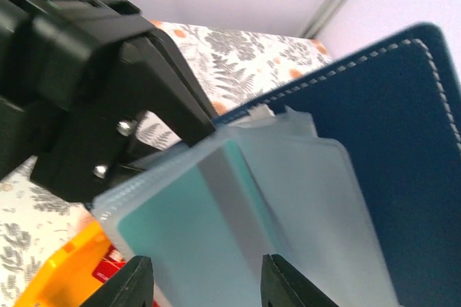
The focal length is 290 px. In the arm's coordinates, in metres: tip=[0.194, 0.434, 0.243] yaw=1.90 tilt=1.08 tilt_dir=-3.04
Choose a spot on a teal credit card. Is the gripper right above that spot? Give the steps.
Teal credit card: at (200, 232)
Going straight down, the gripper lands at: (193, 281)
Gap right in the picture ≈ -0.001 m
Gap up in the picture ≈ 0.015 m
Picture right, in the arm's axes = (cos(yaw), sin(yaw)) = (cos(1.90), sin(1.90)) = (-0.323, 0.946)
Picture up, in the arm's axes = (-sin(yaw), cos(yaw)) = (-0.946, -0.323)
Move = gap right × picture right + gap up × picture up = -0.001 × (-0.323, 0.946) + 0.015 × (-0.946, -0.323) = (-0.014, -0.006) m
Goal = tip + move = (0.194, 0.434) + (-0.014, -0.006) = (0.180, 0.428) m
Distance to move = √((-0.014)² + (-0.006)²) = 0.015 m
Lined up (within 0.02 m)? 0.015 < 0.02, so yes
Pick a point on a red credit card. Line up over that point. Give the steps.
Red credit card: at (111, 264)
Going straight down, the gripper lands at: (193, 281)
Gap right in the picture ≈ -0.018 m
Gap up in the picture ≈ 0.052 m
Picture right, in the arm's axes = (cos(yaw), sin(yaw)) = (cos(1.90), sin(1.90)) = (-0.323, 0.946)
Picture up, in the arm's axes = (-sin(yaw), cos(yaw)) = (-0.946, -0.323)
Move = gap right × picture right + gap up × picture up = -0.018 × (-0.323, 0.946) + 0.052 × (-0.946, -0.323) = (-0.043, -0.034) m
Goal = tip + move = (0.194, 0.434) + (-0.043, -0.034) = (0.151, 0.400) m
Distance to move = √((-0.043)² + (-0.034)²) = 0.055 m
Lined up before the move (within 0.02 m)? 0.055 ≥ 0.02, so no
